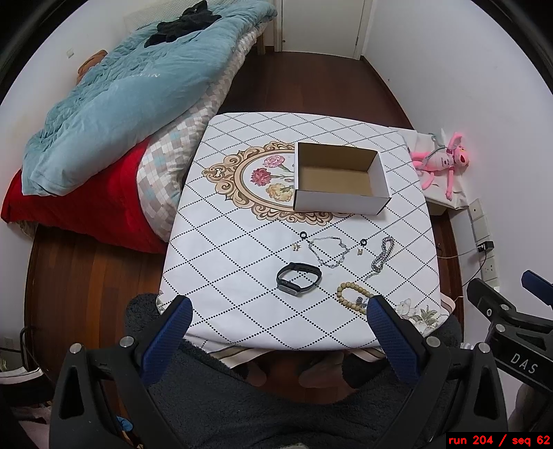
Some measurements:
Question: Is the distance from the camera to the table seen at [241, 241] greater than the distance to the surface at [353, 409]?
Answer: yes

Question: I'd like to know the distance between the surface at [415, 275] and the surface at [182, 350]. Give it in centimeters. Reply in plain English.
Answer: Best guess: 45.8 centimeters.

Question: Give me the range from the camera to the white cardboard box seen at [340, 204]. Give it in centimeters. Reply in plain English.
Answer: 37.6 centimeters from the camera.

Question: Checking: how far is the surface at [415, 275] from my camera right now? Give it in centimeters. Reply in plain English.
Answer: Its depth is about 35.8 centimeters.

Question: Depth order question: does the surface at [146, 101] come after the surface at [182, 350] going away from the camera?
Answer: yes

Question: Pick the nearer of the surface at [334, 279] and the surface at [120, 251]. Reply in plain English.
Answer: It looks like the surface at [334, 279] is nearer.

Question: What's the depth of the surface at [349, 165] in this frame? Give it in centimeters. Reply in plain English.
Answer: I'd say 43.7 centimeters.

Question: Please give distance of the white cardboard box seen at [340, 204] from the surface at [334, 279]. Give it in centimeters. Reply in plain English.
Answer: Just about 13.8 centimeters.

